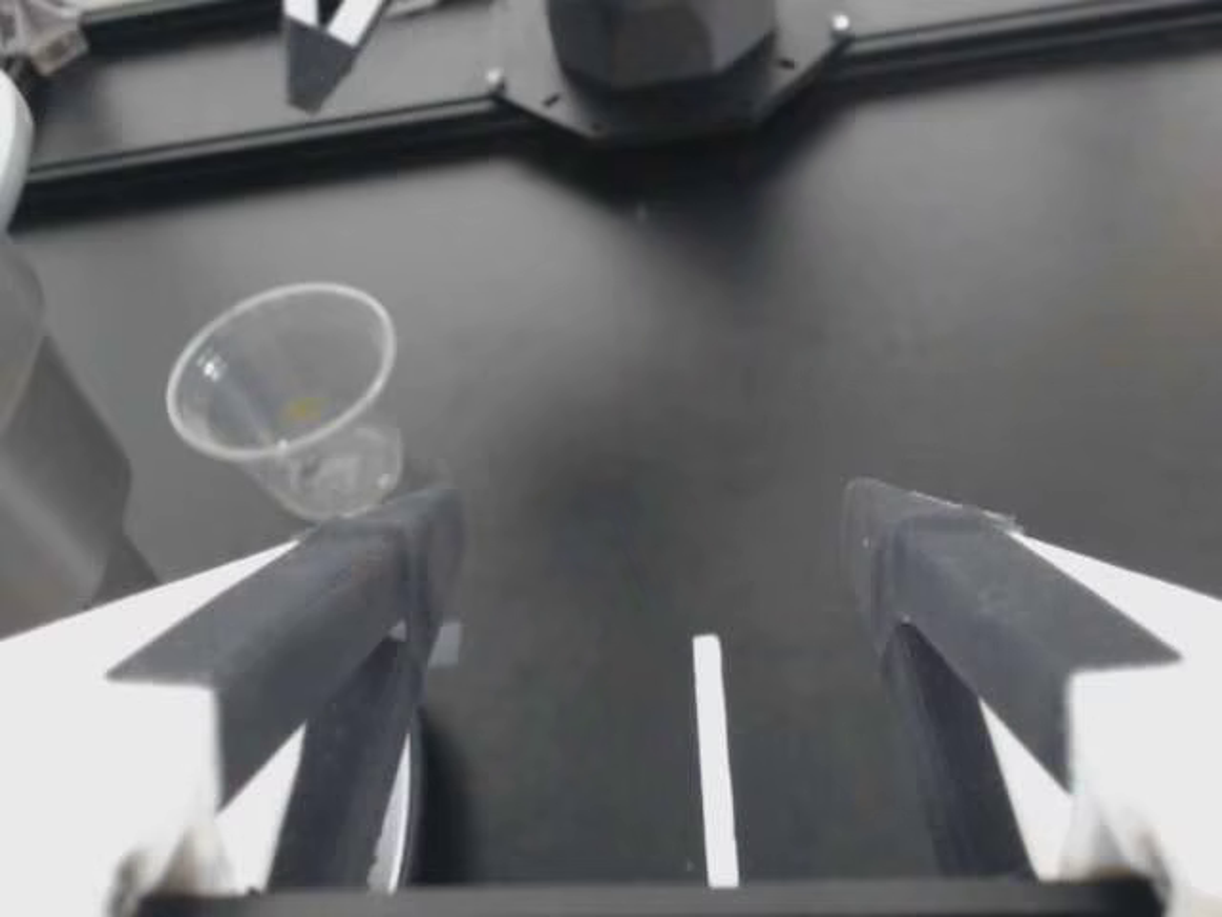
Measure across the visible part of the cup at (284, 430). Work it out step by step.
Real span ≈ 9.4 cm
Edge pixels: (276, 288), (289, 510)
Span in pixels = sqrt((289 - 276)^2 + (510 - 288)^2) = 222 px
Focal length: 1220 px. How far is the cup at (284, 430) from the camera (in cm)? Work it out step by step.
Depth = focal length * real span / span in pixels = 1220 * 9.4 / 222 = 51.7 cm
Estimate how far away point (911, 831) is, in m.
0.41
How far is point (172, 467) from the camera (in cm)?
55.5
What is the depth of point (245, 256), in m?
0.64
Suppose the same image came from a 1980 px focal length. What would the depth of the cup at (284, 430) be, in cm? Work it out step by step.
Depth = focal length * real span / span in pixels = 1980 * 9.4 / 222 = 83.8 cm
